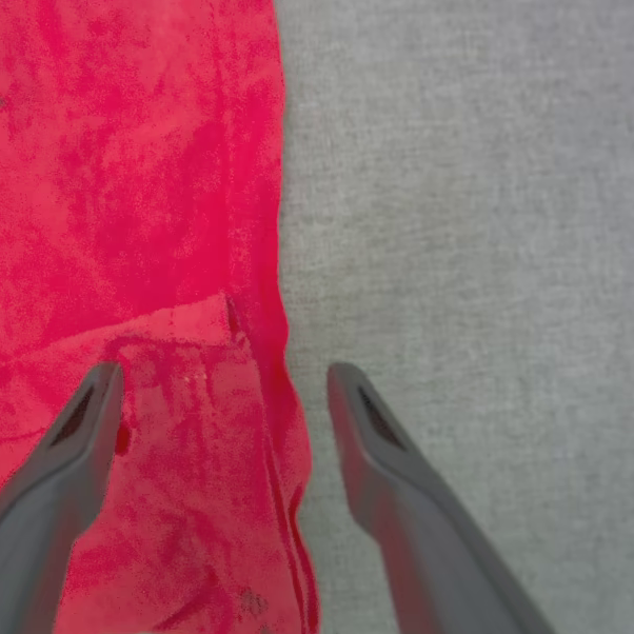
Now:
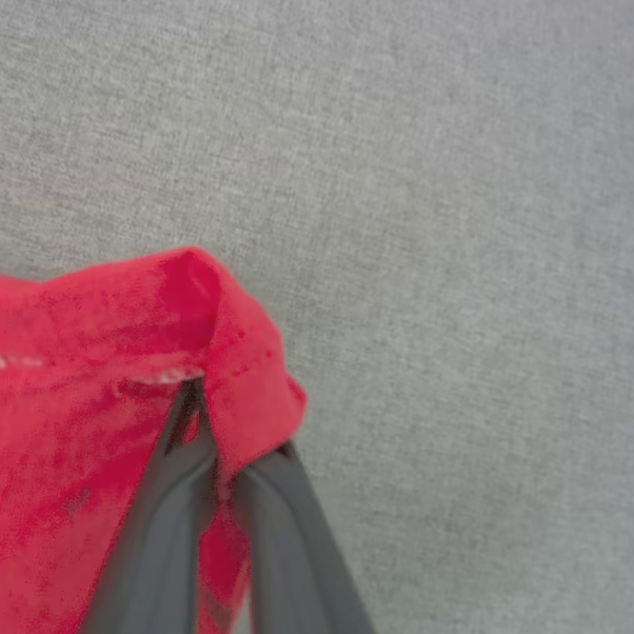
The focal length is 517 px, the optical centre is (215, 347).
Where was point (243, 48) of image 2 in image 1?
out of view
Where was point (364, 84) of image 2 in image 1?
out of view
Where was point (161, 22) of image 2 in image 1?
out of view
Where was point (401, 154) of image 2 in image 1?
out of view
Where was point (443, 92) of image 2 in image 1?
out of view
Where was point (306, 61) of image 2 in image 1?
out of view
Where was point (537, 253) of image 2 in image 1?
out of view
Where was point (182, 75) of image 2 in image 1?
out of view
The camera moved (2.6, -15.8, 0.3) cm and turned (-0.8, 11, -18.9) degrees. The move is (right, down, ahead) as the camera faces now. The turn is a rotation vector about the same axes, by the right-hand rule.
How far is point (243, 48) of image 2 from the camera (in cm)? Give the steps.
Same point in image 1: out of view, so can't triangulate
Depth ~ 16.2 cm
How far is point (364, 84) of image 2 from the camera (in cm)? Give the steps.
Same point in image 1: out of view, so can't triangulate
Depth ~ 16.8 cm
